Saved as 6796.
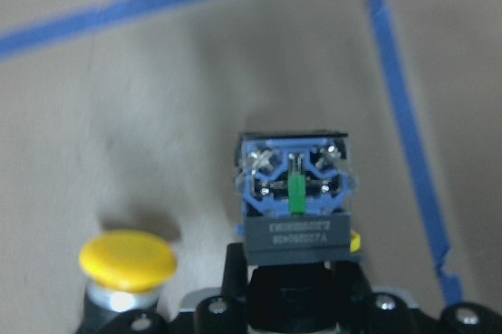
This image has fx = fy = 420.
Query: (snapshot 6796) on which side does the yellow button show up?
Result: Left.
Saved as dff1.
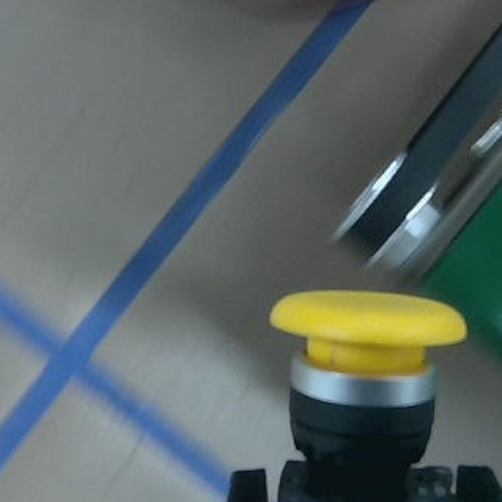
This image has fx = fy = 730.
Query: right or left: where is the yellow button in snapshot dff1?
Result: Right.
